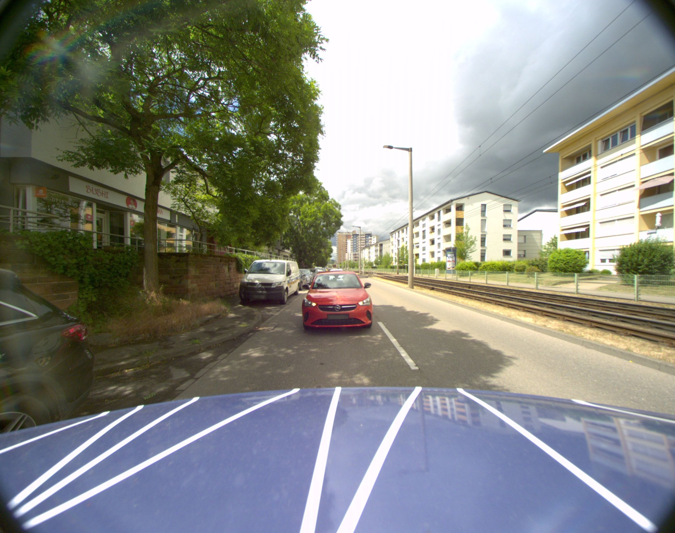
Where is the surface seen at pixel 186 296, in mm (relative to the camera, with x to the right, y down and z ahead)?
(-4979, 878, 7761)

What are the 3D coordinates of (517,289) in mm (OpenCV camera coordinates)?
(12572, 1403, 16641)

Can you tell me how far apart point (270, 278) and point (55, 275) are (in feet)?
20.3

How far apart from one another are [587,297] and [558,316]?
6.03m

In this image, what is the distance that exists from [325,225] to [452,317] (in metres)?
24.9

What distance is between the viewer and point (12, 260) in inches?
140

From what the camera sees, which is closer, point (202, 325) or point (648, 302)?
point (202, 325)

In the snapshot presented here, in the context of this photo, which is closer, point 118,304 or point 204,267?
point 118,304

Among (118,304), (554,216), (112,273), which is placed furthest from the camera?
(554,216)

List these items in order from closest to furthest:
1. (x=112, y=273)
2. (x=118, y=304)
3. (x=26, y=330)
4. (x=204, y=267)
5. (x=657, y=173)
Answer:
(x=26, y=330)
(x=118, y=304)
(x=112, y=273)
(x=204, y=267)
(x=657, y=173)

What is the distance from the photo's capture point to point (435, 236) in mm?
49695

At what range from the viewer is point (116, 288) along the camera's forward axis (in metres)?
5.94

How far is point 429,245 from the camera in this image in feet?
174

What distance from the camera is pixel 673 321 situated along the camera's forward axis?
6.85 m

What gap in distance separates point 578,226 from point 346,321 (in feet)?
105

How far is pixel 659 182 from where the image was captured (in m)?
17.6

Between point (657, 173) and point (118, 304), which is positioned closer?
point (118, 304)

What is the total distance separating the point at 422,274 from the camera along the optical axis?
35.0m

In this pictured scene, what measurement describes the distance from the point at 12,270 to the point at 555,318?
12278mm

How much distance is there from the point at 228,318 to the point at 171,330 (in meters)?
2.13

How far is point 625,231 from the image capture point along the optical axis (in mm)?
20345

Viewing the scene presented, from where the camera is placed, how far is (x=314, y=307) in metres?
5.33

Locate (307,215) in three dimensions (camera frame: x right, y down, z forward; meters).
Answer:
(-3.93, -6.74, 30.03)
